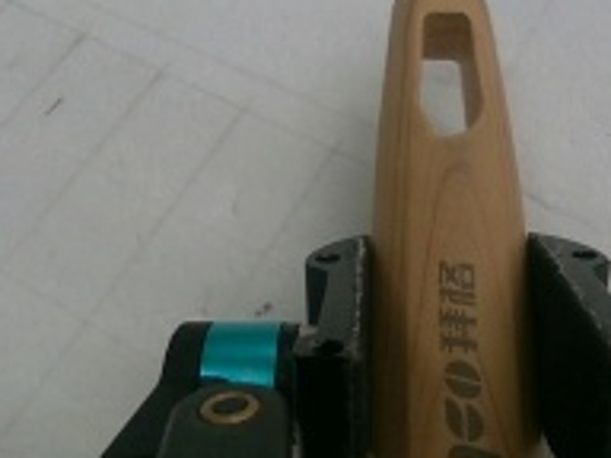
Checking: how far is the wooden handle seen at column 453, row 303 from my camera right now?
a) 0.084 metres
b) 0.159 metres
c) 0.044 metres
a)
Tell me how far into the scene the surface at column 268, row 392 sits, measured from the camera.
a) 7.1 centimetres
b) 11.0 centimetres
a)
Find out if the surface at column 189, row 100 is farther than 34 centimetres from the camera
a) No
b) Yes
a)
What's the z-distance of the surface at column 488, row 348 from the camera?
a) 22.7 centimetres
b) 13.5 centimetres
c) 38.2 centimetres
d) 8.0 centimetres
d)
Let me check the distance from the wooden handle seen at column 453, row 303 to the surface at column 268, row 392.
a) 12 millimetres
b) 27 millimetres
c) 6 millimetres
b)
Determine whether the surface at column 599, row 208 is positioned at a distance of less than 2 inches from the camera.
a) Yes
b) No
b)
